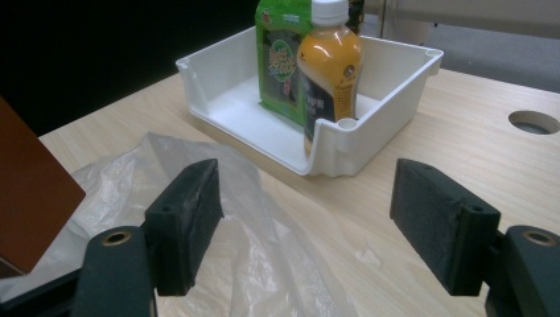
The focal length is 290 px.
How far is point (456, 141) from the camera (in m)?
0.331
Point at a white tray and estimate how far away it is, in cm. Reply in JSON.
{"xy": [218, 69], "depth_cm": 45.1}
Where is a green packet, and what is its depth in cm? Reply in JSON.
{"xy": [283, 16], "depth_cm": 33.2}
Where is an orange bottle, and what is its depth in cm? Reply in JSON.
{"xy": [329, 52], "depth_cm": 24.1}
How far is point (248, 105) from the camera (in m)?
0.446
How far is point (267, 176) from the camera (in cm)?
32.7
